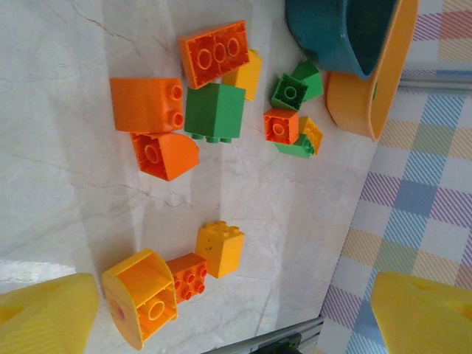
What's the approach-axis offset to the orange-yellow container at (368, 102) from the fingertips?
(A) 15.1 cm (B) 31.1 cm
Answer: (B) 31.1 cm
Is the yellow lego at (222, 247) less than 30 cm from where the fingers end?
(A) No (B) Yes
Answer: (B) Yes
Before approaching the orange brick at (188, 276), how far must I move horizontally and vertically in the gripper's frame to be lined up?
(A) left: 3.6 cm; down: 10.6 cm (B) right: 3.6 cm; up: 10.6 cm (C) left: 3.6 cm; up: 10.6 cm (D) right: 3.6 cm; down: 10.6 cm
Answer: (A) left: 3.6 cm; down: 10.6 cm
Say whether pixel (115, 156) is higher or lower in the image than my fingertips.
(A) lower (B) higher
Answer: (B) higher
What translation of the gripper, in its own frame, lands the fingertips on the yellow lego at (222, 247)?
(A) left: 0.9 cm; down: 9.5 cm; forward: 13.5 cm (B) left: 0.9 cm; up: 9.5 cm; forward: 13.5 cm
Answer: (A) left: 0.9 cm; down: 9.5 cm; forward: 13.5 cm
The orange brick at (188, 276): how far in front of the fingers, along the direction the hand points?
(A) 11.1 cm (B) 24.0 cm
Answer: (A) 11.1 cm
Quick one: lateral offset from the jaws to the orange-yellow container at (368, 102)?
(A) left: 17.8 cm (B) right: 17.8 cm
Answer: (B) right: 17.8 cm
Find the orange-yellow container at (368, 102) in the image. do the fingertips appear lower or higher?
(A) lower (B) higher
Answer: (A) lower
